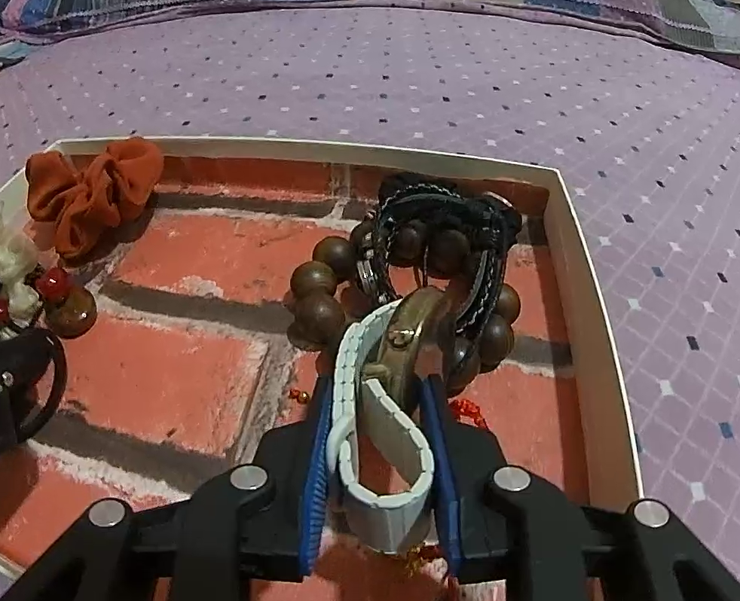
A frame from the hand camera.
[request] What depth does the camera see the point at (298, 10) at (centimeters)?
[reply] Roughly 68.0 centimeters.
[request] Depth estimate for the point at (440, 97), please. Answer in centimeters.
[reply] It's 37.1 centimeters away.
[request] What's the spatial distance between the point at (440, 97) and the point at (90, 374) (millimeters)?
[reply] roughly 339 millimeters
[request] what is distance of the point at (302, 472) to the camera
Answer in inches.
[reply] About 3.2 inches from the camera.
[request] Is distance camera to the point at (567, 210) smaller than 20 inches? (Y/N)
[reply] Y
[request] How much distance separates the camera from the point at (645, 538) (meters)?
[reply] Somewhere near 0.057 meters.
